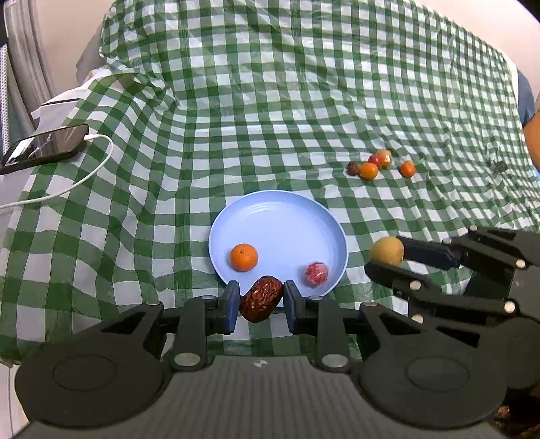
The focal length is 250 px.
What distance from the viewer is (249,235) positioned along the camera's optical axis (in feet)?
1.240

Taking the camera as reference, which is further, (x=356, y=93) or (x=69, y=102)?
(x=356, y=93)

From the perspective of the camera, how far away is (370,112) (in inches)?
24.41

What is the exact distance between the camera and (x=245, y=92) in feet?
1.925

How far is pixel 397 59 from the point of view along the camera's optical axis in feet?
1.902

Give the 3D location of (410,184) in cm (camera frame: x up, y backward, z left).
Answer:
(8.9, -48.8, -33.5)

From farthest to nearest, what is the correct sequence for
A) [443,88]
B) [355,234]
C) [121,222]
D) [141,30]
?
[443,88], [141,30], [355,234], [121,222]

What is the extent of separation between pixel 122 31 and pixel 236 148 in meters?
0.478

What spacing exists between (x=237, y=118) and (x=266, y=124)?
0.254 feet

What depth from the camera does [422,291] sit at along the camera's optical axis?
120mm

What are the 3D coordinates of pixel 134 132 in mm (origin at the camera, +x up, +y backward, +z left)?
(175, -409, 244)

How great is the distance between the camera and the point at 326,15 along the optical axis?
49.8 cm

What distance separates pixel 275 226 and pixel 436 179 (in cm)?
44.6

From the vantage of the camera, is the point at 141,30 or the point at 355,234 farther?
the point at 141,30

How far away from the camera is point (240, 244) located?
339 mm

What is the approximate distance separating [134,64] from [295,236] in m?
0.592

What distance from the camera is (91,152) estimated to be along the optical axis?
297 millimetres
